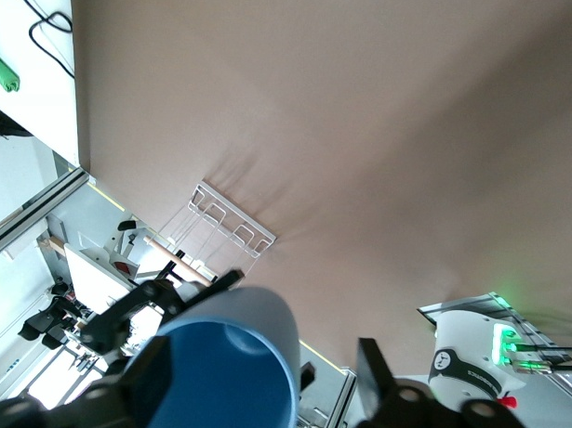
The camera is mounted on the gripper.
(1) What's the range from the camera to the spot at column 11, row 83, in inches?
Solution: about 36.6 in
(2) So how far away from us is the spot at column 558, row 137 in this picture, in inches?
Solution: about 16.7 in
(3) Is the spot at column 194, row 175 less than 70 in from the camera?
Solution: yes
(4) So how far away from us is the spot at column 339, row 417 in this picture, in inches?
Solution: about 45.7 in
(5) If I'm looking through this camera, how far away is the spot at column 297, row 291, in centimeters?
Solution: about 103.8 cm
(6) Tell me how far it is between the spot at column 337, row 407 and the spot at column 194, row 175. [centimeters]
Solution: about 89.4 cm
